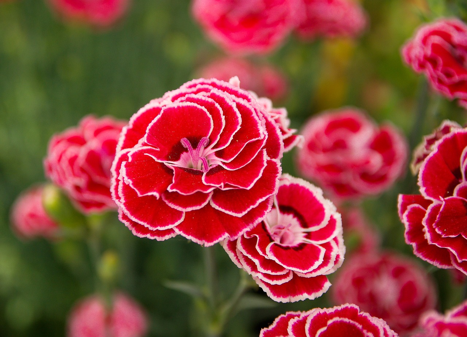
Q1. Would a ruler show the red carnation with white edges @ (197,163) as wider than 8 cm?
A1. No

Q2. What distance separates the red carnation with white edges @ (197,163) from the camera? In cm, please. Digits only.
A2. 17.5

